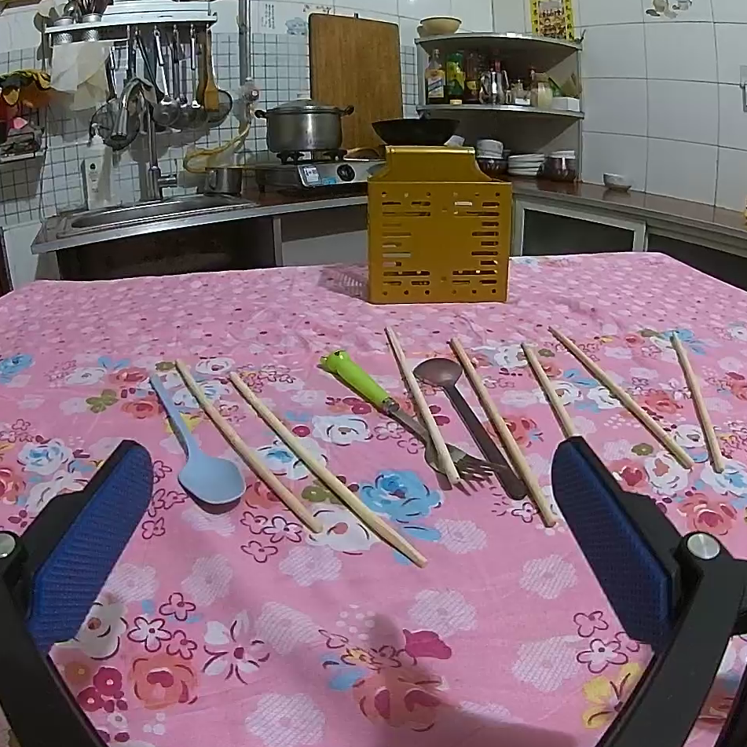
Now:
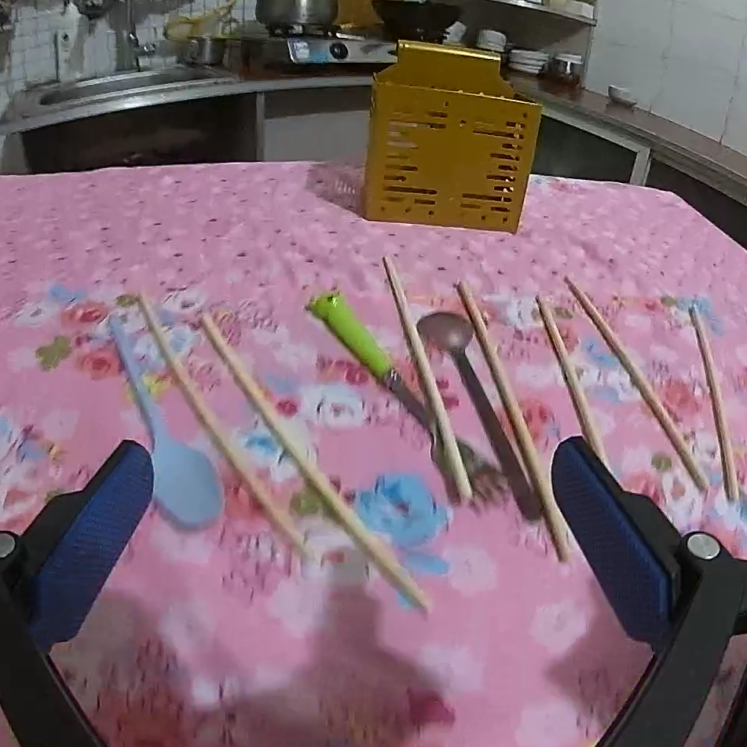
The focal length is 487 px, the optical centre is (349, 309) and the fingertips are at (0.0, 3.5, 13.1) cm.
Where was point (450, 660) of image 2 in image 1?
[444, 605]
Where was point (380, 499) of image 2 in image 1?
[380, 489]
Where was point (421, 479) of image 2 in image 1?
[416, 473]
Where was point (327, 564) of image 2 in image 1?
[333, 534]
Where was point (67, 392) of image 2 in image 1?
[113, 427]
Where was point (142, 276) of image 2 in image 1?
[178, 350]
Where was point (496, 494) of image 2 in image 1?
[483, 480]
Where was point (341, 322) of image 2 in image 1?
[347, 371]
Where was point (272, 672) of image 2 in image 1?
[281, 614]
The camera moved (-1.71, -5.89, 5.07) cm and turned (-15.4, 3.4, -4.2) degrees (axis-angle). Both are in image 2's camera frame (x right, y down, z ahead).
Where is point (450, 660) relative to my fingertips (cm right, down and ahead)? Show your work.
Same point in image 1: (444, 605)
Lens distortion: too large to triangulate
Depth by eye ≈ 14.4 cm
Right of the camera ≈ 3.8 cm
Down from the camera ≈ 13.1 cm
Offset = (right, down, depth) − fingertips = (3.8, 13.1, 14.4) − (0.0, 3.5, 13.1) = (3.8, 9.6, 1.3) cm
Between the fingers? no
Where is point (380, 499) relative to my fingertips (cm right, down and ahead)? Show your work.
Same point in image 1: (380, 489)
Lens distortion: small
Without the rotation = (380, 489) rotated by (15.4, -3.4, 4.2) degrees = (342, 351)
Parallax in y = 351 − 499 = -148 px
Pixels from centre = 351 − 309 = 42 px
Depth = (focal length × move down − pixels from centre × move ahead) / parallax = (487 × (-5.89) − 42 × 5.07) / (-148) = (-2868.43 − 212.94) / (-148) = -3081.37 / (-148) = 20.8 cm
Right of the camera ≈ 1.4 cm
Down from the camera ≈ 8.6 cm
Offset = (right, down, depth) − fingertips = (1.4, 8.6, 20.8) − (0.0, 3.5, 13.1) = (1.4, 5.1, 7.7) cm
Between the fingers? no
